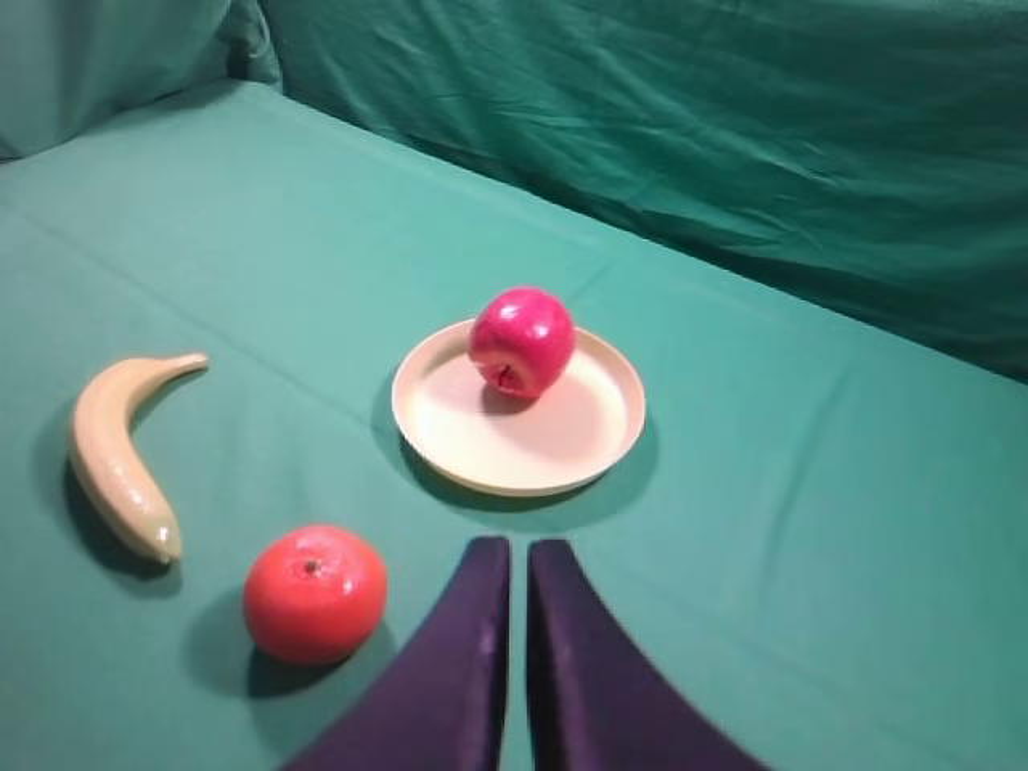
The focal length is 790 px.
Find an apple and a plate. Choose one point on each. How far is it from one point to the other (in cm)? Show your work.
Apple: at (522, 341), depth ≈ 51.2 cm
Plate: at (562, 444), depth ≈ 53.5 cm
Gap in the image plane ≈ 7.4 cm
Depth gap = 53.5 - 51.2 = 2.3 cm
Total distance = sqrt(gap in the image plane^2 + depth gap^2) = sqrt(7.4^2 + 2.3^2) = 7.7 cm
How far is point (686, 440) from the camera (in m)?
0.56
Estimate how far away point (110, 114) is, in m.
0.82
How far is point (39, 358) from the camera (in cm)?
57.3
